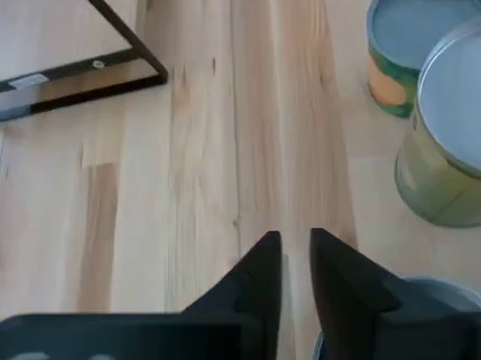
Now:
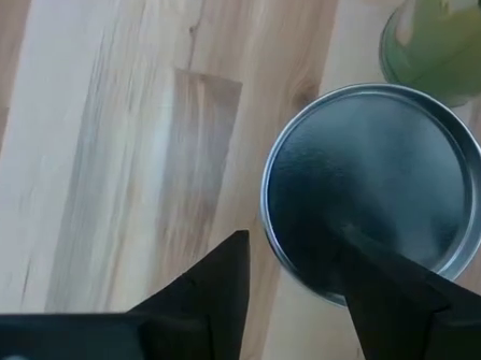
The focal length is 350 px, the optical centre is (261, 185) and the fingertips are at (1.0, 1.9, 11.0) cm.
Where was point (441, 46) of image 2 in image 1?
[445, 190]
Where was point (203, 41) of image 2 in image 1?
[246, 228]
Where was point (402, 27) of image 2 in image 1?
[406, 176]
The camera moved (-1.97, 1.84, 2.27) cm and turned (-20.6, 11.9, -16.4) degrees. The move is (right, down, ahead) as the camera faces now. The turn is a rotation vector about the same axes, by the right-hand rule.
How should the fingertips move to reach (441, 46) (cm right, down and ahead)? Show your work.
In image 1: (445, 190)
Lens distortion: small
Without the rotation = (445, 190) rotated by (20.6, -11.9, 16.4) degrees = (374, 106)
Shift in x = 374 - 441 = -67 px
Pixels from centre = 374 - 261 = 113 px
Depth = (focal length * move right - pixels from centre * move ahead) / shift = (350 * (-1.97) - 113 * 2.27) / (-67) = (-689.5 - 256.51) / (-67) = -946.01 / (-67) = 14.1 cm
Right of the camera = (x - centre x) * depth / focal length = (441 - 261) * 14.1 / 350 = 7.3 cm
Down from the camera = (y - centre y) * depth / focal length = (46 - 185) * 14.1 / 350 = -5.6 cm
From the fingertips = (right, down, depth) - fingertips = (7.3, -5.6, 14.1) - (1.0, 1.9, 11.0) = (6.3, -7.5, 3.1) cm
If I closed now, would that point be between the fingertips? no
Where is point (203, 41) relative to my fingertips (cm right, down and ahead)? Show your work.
In image 1: (246, 228)
Lens distortion: small
Without the rotation = (246, 228) rotated by (20.6, -11.9, 16.4) degrees = (177, 84)
Shift in y = 84 - 41 = 43 px
Pixels from centre = 84 - 185 = -101 px
Depth = (focal length * move down - pixels from centre * move ahead) / shift = (350 * 1.84 - (-101) * 2.27) / 43 = (644 - (-229.27)) / 43 = 873.27 / 43 = 20.3 cm
Right of the camera = (x - centre x) * depth / focal length = (203 - 261) * 20.3 / 350 = -3.4 cm
Down from the camera = (y - centre y) * depth / focal length = (41 - 185) * 20.3 / 350 = -8.4 cm
From the fingertips = (right, down, depth) - fingertips = (-3.4, -8.4, 20.3) - (1.0, 1.9, 11.0) = (-4.4, -10.3, 9.3) cm
If I closed now, would that point be between the fingertips? no
